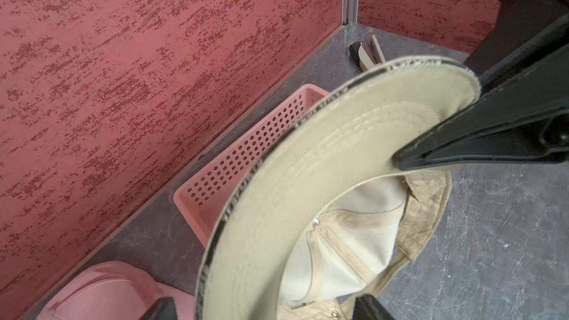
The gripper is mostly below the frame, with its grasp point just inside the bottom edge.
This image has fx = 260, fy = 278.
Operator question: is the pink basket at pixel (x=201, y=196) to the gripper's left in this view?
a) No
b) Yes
b)
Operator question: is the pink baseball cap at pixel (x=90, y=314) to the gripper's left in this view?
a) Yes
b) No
a)
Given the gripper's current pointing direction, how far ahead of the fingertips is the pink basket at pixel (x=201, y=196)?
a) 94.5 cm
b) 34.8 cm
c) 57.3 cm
b)
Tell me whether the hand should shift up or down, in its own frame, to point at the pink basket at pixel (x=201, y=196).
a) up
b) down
b)
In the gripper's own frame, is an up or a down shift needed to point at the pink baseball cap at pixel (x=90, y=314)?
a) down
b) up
a)
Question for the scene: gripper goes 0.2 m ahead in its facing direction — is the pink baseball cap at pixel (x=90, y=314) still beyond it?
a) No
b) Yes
a)
